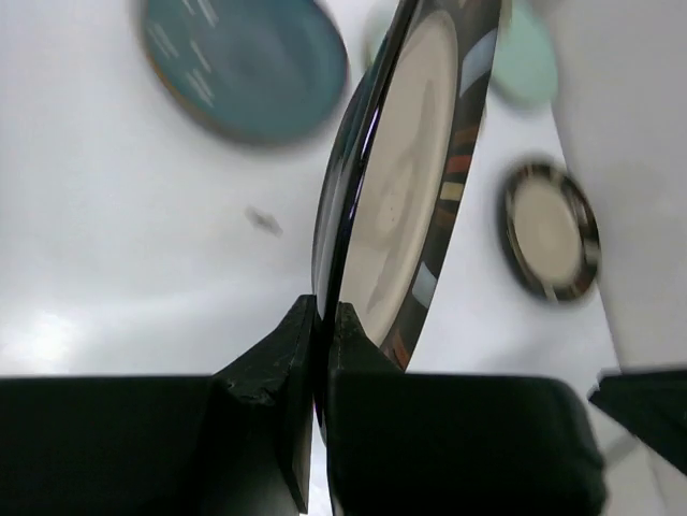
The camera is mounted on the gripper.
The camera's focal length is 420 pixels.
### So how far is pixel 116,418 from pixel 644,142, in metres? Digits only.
0.760

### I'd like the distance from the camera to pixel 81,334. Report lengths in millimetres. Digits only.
311

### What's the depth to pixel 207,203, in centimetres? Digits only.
37.7

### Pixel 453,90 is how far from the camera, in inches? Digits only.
7.7

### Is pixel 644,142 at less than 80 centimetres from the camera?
yep

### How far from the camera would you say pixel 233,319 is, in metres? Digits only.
0.371

